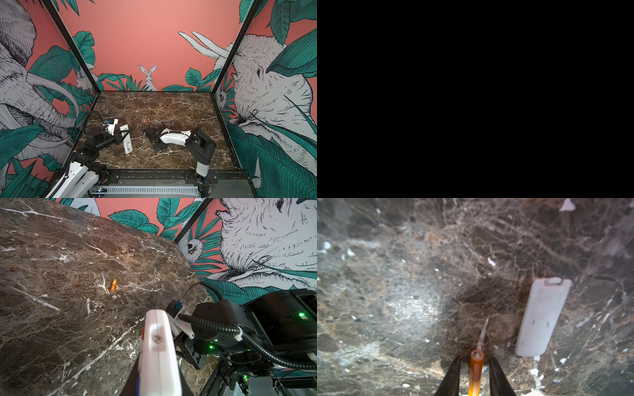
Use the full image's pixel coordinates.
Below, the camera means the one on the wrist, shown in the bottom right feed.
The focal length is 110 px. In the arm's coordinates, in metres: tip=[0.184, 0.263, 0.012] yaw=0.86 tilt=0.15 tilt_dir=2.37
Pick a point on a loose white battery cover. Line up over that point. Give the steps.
Loose white battery cover: at (541, 318)
Spot straight below the gripper: (473, 364)
Offset right in the image ~ 0.047 m
Offset up in the image ~ 0.043 m
Image right, in the arm's axes = (cos(yaw), sin(yaw)) = (cos(0.86), sin(0.86)) = (0.652, 0.758)
Image up, in the arm's axes = (-sin(yaw), cos(yaw)) = (-0.758, 0.652)
Move = offset right * image right + offset up * image up = 0.047 * (0.652, 0.758) + 0.043 * (-0.758, 0.652) = (-0.002, 0.064) m
Target = tip + move = (0.184, 0.263) + (-0.002, 0.064) = (0.182, 0.327) m
Length of the move = sqrt((-0.002)**2 + 0.064**2) = 0.064 m
Lined up to begin with (within 0.02 m)? 0.064 >= 0.02, so no
